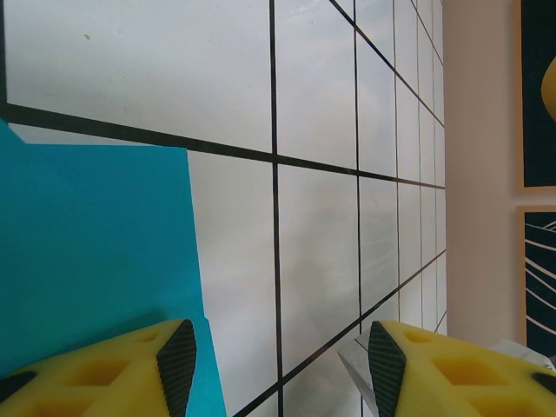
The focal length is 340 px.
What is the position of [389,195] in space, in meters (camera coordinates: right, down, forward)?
(0.098, -0.013, 0.296)

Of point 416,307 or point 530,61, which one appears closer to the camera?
point 416,307

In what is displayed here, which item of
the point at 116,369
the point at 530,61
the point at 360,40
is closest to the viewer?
the point at 116,369

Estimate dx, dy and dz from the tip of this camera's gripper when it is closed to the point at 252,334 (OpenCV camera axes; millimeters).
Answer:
(-11, 16, 43)

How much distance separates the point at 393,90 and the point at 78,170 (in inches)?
11.62

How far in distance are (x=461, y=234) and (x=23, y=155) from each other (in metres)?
0.651

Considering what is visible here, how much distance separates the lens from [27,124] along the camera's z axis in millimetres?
73

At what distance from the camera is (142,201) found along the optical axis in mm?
96

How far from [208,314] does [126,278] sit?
3.5cm

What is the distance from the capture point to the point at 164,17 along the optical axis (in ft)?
0.339

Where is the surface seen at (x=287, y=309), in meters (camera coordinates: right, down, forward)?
(0.005, 0.046, 0.159)

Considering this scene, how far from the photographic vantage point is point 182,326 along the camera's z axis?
0.278 ft

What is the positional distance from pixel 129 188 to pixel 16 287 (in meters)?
0.034

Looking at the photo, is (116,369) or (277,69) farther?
(277,69)

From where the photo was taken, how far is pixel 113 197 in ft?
0.290

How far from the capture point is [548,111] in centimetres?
53.7

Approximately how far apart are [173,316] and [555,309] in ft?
2.166

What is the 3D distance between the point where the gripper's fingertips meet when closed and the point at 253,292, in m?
0.046

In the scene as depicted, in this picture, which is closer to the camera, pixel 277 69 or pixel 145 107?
pixel 145 107

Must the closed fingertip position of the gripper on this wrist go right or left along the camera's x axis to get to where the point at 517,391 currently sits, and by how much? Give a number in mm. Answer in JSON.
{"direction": "right", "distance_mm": 40}

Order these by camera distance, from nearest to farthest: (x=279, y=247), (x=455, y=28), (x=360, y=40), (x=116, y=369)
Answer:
1. (x=116, y=369)
2. (x=279, y=247)
3. (x=360, y=40)
4. (x=455, y=28)

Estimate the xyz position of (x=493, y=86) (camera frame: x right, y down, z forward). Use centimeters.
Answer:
(36.2, -20.8, 56.9)

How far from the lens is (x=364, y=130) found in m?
0.246

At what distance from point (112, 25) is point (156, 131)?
0.095ft

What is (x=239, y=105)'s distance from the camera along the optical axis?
0.432 ft

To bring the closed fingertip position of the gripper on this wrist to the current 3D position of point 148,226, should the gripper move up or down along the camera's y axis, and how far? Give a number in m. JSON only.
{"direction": "up", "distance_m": 0.030}

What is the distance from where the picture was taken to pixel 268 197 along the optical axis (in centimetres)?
14.7
